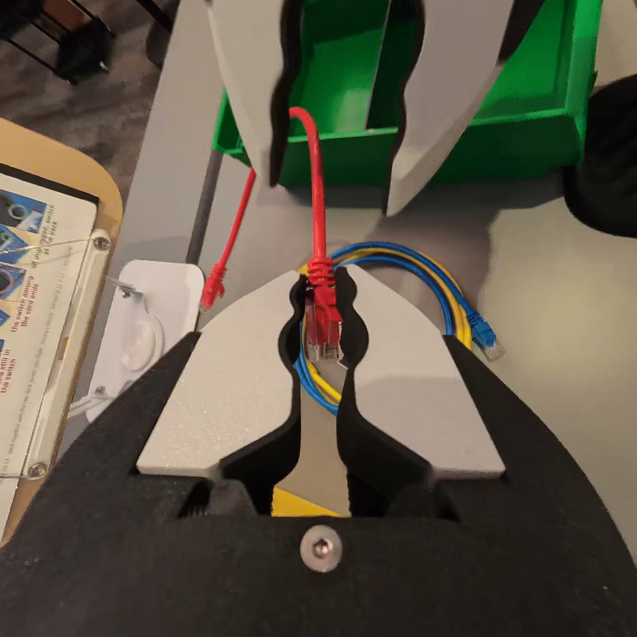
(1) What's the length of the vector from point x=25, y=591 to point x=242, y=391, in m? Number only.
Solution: 0.04
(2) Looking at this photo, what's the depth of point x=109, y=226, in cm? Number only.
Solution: 33
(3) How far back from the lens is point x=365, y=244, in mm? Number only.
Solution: 330
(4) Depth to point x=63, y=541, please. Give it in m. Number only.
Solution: 0.06
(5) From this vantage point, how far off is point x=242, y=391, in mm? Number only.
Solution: 79
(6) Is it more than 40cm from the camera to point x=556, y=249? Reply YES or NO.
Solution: NO.
